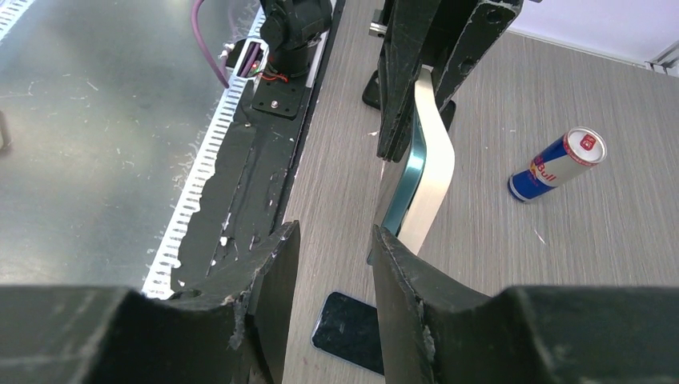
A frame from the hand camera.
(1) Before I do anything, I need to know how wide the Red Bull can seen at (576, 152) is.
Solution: Close to 4.9 cm.
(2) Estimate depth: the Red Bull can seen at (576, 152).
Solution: It's 41.7 cm away.
